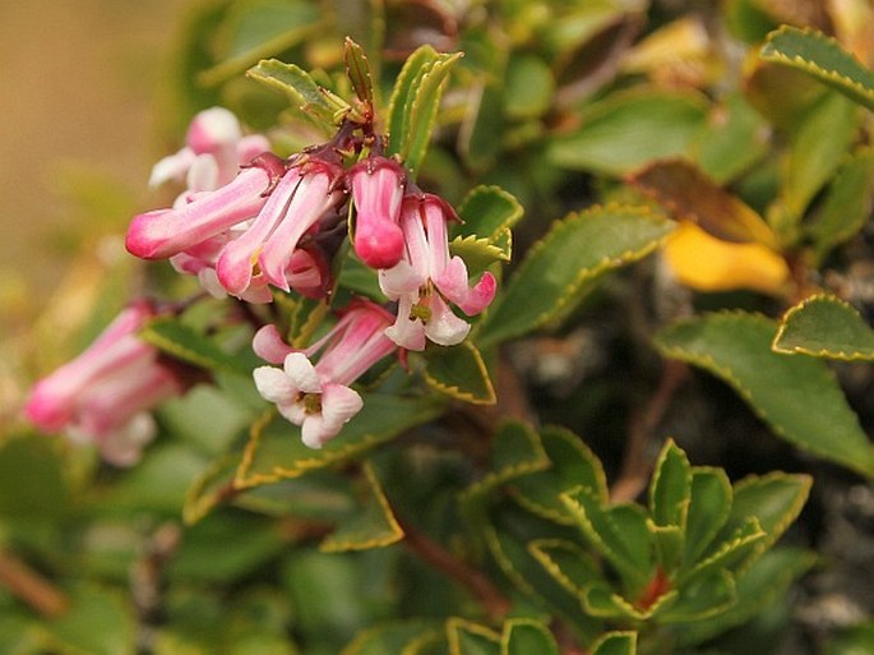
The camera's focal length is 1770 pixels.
> Width of the flower cluster at pixel <297, 254> please. Report lengths in millimetres. Just the number.
48
> What width must the gripper clear to close on the brown twig at pixel <644, 433> (millimetres)? Just the number.
3
> Which is the more distant of the green leaf at pixel <352, 442> and the brown twig at pixel <644, 433>?
brown twig
